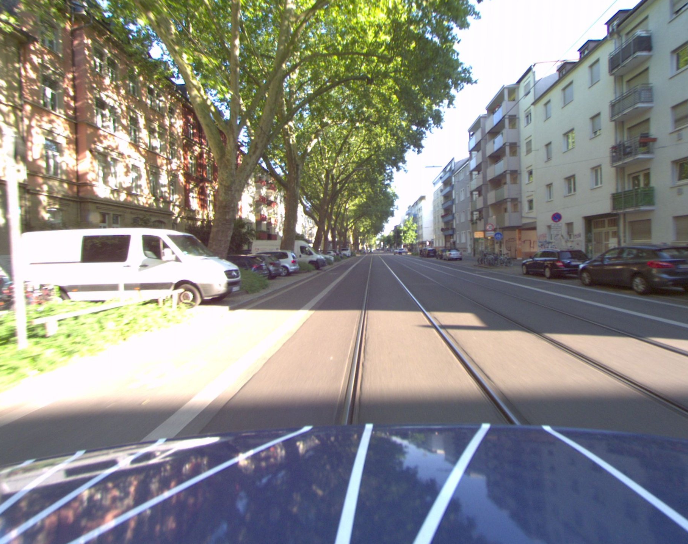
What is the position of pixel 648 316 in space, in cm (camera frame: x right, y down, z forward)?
(724, 105, 771)

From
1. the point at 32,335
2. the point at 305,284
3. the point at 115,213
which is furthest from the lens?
the point at 115,213

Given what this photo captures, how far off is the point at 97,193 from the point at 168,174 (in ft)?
25.3

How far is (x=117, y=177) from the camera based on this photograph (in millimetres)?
23580

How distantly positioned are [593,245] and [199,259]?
24.9m

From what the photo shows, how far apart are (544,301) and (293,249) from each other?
18.8m

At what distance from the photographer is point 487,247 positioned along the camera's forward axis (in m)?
44.7

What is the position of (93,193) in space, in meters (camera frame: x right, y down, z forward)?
(-14.77, -4.73, 21.51)

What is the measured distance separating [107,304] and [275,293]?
6.01 meters

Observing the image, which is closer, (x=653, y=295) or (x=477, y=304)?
(x=477, y=304)

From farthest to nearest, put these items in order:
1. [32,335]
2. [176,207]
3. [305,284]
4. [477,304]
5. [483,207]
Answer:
1. [483,207]
2. [176,207]
3. [305,284]
4. [477,304]
5. [32,335]

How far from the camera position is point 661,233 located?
54.2 feet

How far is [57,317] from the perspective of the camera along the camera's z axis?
22.2 feet

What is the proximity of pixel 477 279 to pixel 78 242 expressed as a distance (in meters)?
16.4

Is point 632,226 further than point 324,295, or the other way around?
point 632,226

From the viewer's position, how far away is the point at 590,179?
21.7 metres

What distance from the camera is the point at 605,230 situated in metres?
21.3

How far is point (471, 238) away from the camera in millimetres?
52073

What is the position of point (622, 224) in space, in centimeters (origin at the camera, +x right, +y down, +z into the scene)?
(1668, -283, 1924)

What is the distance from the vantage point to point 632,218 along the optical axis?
1841 centimetres

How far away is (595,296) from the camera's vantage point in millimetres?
11060

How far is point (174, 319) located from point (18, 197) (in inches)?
625
